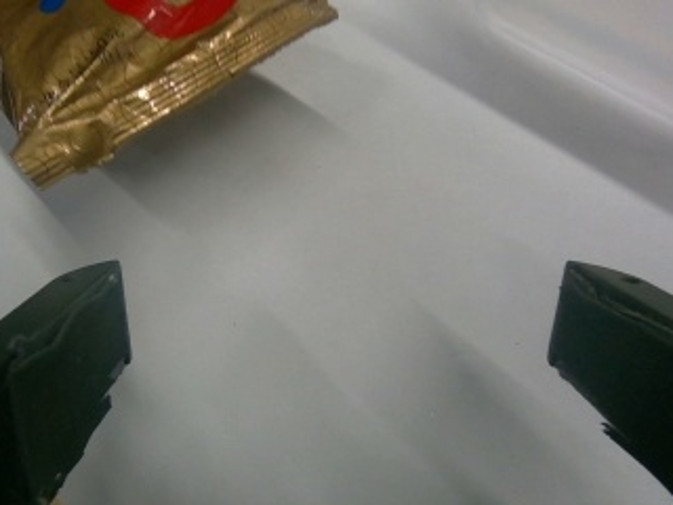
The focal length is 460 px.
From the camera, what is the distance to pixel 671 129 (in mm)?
169

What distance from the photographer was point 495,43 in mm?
185

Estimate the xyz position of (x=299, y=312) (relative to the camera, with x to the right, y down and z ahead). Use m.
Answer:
(-0.011, 0.017, 0.131)

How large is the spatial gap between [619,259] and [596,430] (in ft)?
0.171

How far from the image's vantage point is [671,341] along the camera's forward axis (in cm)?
6.9

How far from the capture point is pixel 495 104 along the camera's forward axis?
170 millimetres

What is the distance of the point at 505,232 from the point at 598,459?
2.57 inches

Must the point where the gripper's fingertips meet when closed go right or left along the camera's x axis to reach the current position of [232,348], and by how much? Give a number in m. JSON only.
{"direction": "left", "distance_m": 0.028}

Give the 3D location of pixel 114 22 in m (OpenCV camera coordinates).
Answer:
(-0.057, -0.059, 0.111)

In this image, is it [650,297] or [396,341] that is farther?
[396,341]

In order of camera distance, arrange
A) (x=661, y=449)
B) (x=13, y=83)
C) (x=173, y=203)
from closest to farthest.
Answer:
1. (x=661, y=449)
2. (x=13, y=83)
3. (x=173, y=203)

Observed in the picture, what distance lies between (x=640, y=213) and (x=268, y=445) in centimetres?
13.4

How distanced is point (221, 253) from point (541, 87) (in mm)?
132

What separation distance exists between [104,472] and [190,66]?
0.107 m

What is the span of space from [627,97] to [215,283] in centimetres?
16.1

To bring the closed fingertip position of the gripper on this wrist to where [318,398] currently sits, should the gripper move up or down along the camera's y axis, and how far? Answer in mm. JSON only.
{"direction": "down", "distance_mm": 32}

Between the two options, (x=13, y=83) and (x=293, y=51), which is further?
(x=293, y=51)

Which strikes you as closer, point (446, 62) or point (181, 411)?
point (181, 411)

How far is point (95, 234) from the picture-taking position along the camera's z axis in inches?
5.41

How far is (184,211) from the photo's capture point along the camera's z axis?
14.3 cm

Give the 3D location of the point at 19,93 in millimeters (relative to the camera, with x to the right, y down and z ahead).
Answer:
(-82, -41, 112)

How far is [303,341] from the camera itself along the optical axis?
0.417ft

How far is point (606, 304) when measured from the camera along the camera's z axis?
0.079 m

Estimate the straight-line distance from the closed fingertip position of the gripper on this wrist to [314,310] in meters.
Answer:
0.022

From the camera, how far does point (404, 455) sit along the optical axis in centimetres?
11.6

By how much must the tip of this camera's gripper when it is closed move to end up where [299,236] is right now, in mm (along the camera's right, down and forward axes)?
(-11, -11, 29)

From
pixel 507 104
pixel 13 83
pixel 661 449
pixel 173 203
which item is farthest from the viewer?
pixel 507 104
